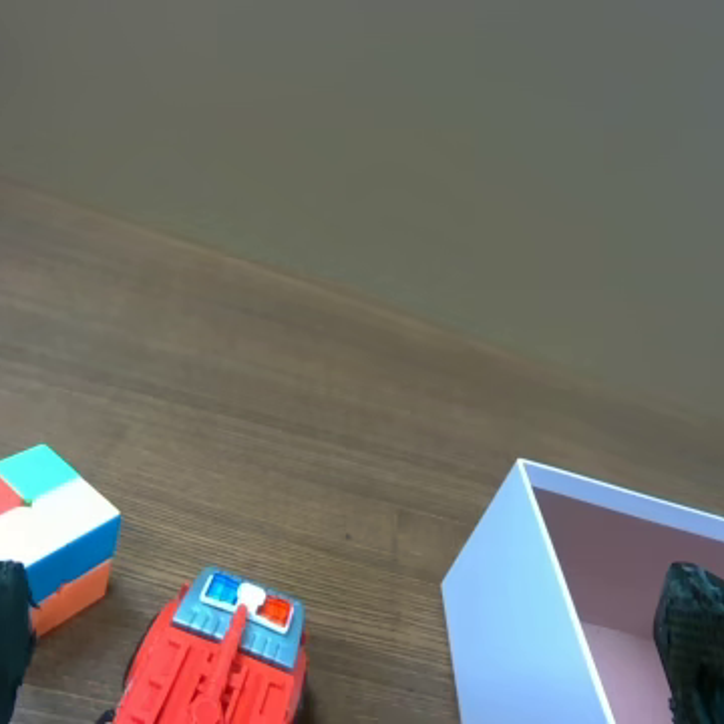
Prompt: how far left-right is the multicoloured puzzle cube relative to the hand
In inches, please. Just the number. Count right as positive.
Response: -4.7

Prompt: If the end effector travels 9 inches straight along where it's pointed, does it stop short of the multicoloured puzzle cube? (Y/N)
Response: N

